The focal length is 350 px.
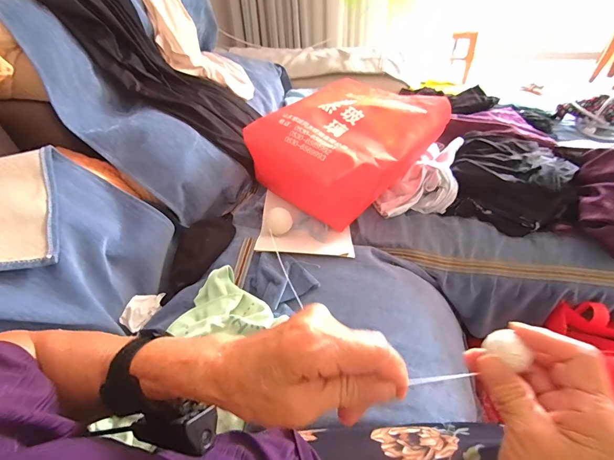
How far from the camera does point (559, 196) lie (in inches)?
28.06

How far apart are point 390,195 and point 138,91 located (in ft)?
2.059

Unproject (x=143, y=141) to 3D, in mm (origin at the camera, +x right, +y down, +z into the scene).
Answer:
(-343, -185, 734)

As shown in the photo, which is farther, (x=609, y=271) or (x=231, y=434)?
(x=609, y=271)

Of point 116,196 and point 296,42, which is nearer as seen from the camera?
point 116,196

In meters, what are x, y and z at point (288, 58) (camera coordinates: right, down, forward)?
(-0.070, -0.668, 1.367)

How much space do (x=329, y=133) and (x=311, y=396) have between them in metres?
0.632

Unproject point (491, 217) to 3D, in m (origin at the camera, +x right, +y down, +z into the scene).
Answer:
(0.390, -0.027, 0.742)

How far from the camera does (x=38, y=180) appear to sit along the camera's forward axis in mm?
591

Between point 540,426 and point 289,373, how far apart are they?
153mm

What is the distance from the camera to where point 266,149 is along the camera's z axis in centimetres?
74.6

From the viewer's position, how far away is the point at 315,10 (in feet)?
5.689

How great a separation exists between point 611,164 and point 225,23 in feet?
5.868

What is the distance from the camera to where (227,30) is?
184.8 cm

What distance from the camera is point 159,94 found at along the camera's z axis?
83.0cm

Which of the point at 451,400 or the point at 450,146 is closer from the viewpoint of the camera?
the point at 451,400

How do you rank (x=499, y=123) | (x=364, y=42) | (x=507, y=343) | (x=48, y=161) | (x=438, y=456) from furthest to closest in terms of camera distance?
(x=364, y=42)
(x=499, y=123)
(x=48, y=161)
(x=438, y=456)
(x=507, y=343)

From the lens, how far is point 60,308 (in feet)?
1.714

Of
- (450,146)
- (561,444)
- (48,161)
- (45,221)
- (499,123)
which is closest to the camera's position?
(561,444)

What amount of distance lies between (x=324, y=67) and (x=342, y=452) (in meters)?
1.265

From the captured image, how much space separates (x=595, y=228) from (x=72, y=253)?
2.986 feet

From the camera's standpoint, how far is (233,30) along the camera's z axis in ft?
6.034

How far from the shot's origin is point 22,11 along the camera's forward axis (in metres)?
0.658
